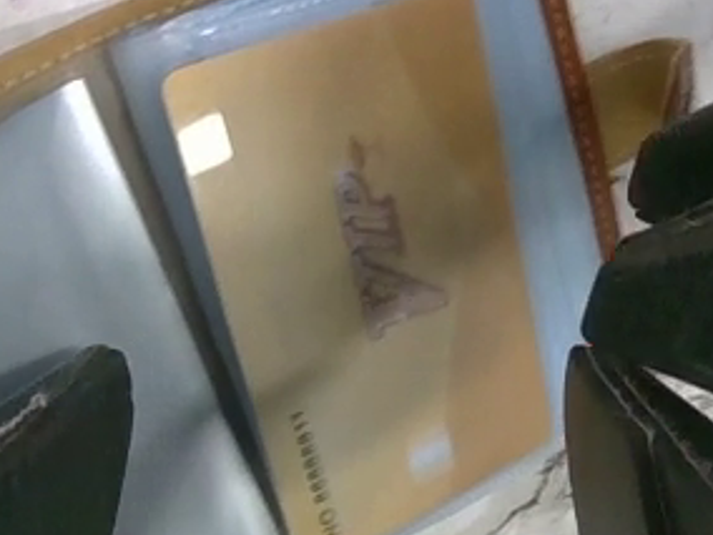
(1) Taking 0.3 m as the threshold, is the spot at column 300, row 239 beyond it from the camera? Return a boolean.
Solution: false
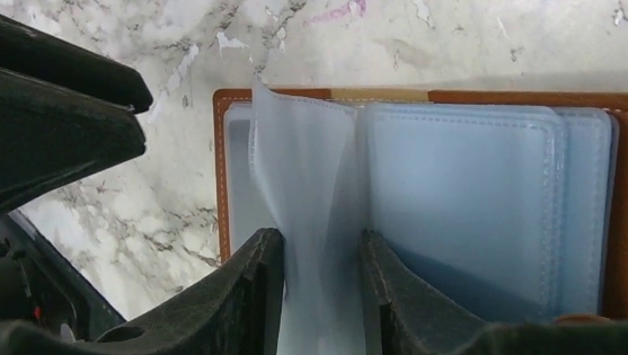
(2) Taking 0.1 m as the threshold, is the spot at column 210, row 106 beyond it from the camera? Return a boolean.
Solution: true
